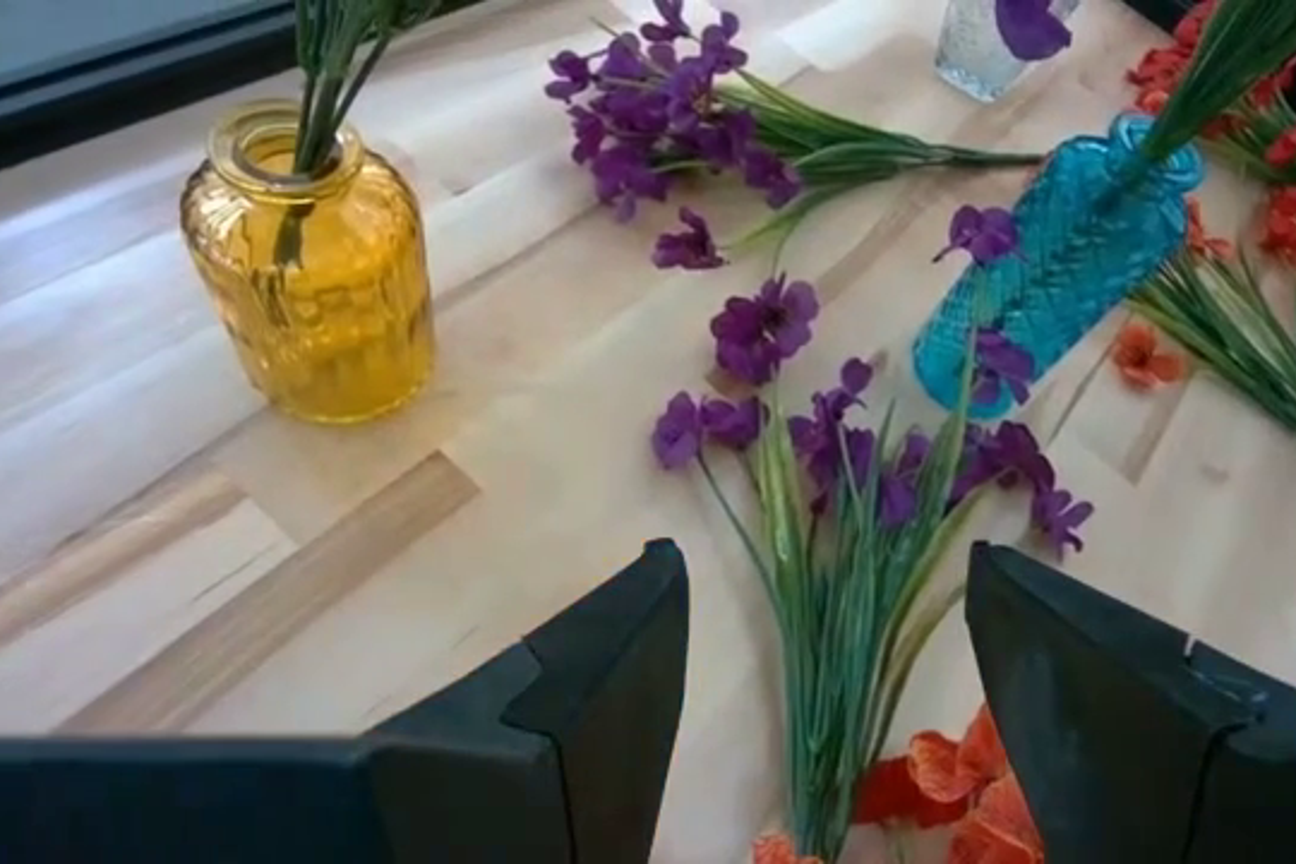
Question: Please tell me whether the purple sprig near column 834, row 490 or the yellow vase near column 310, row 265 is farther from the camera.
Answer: The purple sprig

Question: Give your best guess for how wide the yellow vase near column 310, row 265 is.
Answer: Around 0.06 metres

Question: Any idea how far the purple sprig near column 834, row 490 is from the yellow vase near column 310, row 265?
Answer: Around 0.19 metres

